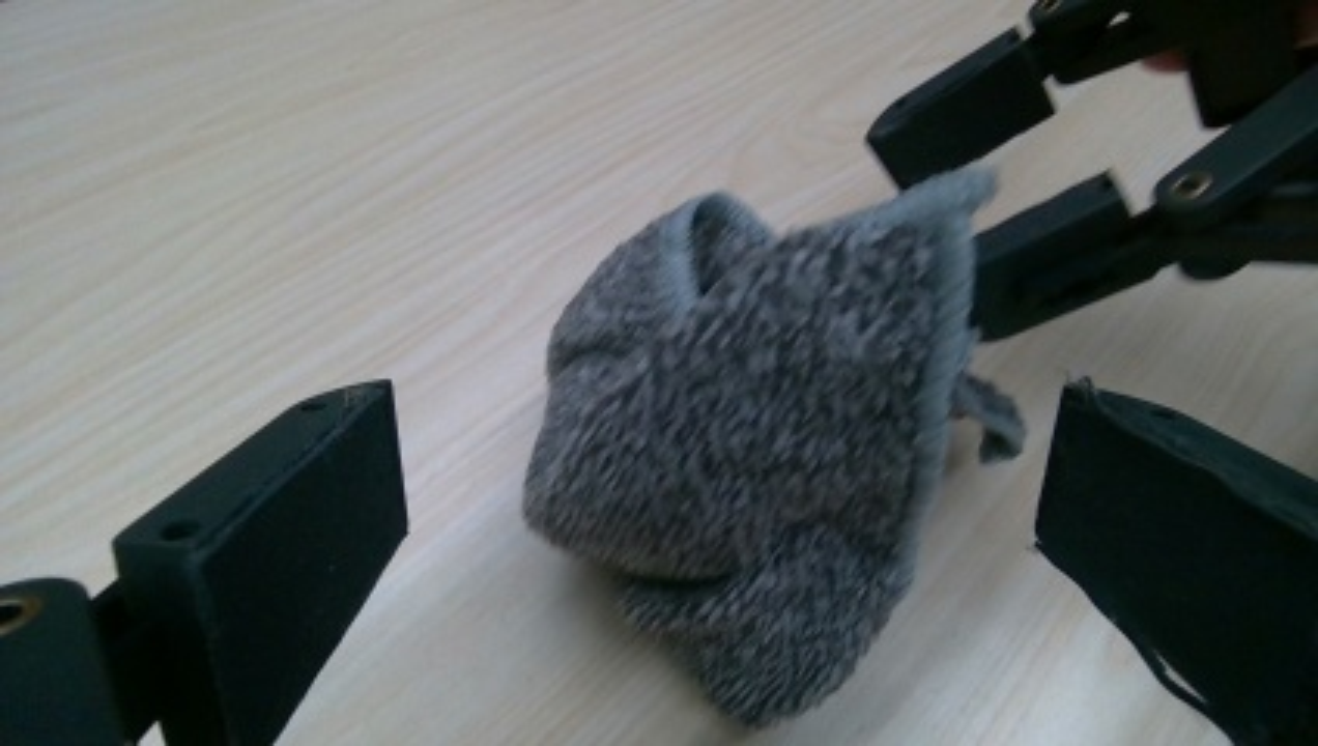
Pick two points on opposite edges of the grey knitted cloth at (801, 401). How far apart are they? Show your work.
Actual span: about 7.9 cm
Edges: (610, 259), (931, 499)
Span in the image = sqrt((931 - 610)^2 + (499 - 259)^2) = 401 px
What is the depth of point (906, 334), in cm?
11.0
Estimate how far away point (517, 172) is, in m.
0.275
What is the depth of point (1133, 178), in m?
0.288
